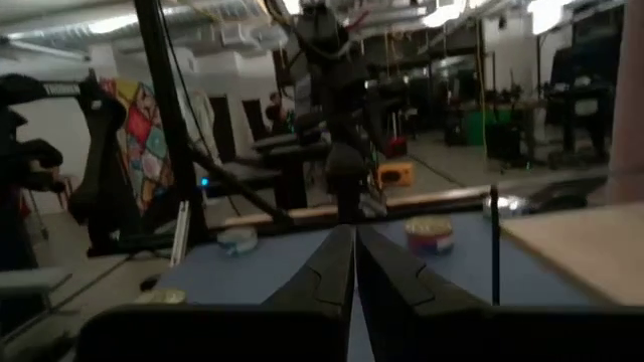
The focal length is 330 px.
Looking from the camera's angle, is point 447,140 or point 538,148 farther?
point 447,140

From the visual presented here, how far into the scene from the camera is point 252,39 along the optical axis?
16.540 feet

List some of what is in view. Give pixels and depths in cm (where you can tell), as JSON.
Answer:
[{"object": "silver lid", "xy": [238, 239], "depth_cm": 67.9}, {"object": "red side label", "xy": [430, 233], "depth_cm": 55.4}, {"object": "gold-lidded tin", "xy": [162, 296]}]

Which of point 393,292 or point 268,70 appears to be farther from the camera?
point 268,70

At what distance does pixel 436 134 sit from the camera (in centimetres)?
549.8

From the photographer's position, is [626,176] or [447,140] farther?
[447,140]

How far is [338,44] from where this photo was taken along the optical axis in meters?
0.47

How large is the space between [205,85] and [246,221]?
4857 mm

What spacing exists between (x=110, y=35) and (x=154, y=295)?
4943 millimetres

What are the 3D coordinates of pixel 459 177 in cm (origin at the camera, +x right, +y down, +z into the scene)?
(165.5, -5.6, 403.0)

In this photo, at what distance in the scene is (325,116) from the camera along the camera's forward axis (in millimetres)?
494

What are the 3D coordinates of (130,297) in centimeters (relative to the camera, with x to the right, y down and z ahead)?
(-33.4, 19.8, 56.3)

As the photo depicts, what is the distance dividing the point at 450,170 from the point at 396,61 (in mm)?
2144

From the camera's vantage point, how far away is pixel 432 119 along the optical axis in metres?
5.47

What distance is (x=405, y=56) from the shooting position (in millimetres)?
5380

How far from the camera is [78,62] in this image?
421.6cm

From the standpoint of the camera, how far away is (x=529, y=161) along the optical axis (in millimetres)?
4157

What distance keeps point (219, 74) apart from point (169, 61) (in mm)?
4807
